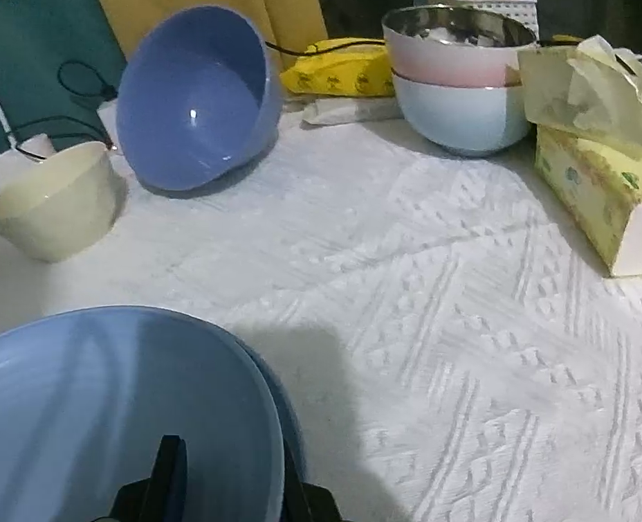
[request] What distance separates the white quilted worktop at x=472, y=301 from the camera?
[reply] about 8.3 in
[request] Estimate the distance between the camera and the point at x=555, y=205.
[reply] about 10.3 in
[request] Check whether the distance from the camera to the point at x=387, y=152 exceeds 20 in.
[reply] no
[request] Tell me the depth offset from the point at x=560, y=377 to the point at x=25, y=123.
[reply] about 9.7 in
